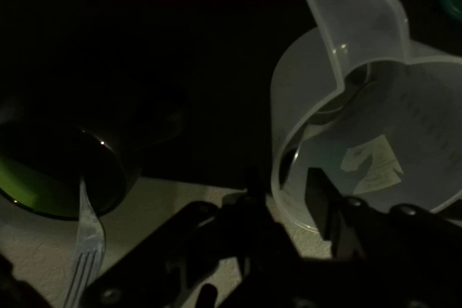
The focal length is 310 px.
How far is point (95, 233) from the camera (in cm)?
21.4
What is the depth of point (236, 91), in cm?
27.9
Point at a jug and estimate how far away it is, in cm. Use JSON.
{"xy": [291, 86], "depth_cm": 19.7}
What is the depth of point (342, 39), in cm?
15.1
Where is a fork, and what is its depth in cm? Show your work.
Pixel: (88, 239)
Edges: (75, 242), (105, 246)
Span in the image = sqrt((105 - 75)**2 + (246 - 242)**2) = 30 px
Physical span ~ 2.0 cm
Depth = focal length * physical span / span in the image = 310 * 2.0 / 30 = 20.7 cm
